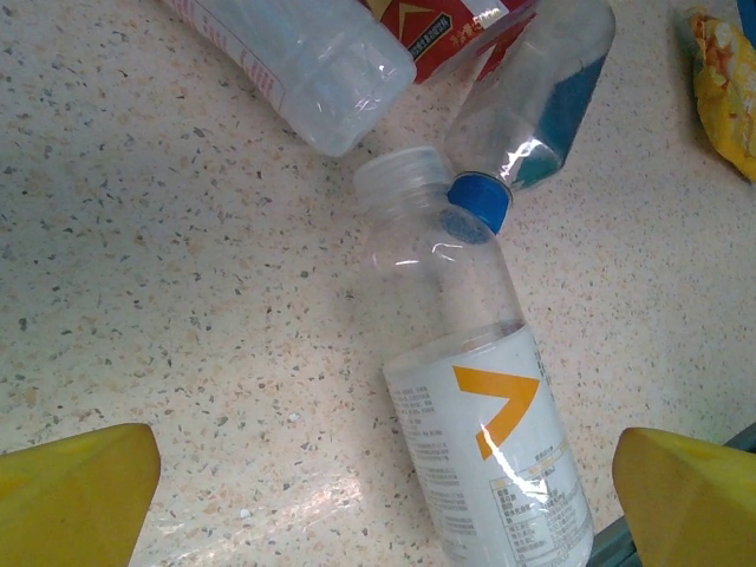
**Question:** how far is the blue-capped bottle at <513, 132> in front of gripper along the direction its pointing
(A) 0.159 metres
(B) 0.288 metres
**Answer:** A

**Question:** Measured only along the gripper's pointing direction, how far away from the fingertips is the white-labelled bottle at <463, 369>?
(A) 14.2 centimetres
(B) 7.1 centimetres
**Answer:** B

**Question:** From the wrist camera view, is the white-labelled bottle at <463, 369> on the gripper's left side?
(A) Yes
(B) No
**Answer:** B

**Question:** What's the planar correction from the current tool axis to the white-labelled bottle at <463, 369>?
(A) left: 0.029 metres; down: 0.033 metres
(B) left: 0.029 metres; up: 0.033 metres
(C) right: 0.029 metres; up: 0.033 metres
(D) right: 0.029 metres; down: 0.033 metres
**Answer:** D

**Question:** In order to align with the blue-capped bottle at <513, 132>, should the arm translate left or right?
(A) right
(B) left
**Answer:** A

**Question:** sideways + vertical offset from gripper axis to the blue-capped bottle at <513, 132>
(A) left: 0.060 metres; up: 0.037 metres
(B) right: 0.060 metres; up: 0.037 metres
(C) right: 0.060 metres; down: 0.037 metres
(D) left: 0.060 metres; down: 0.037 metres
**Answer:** B

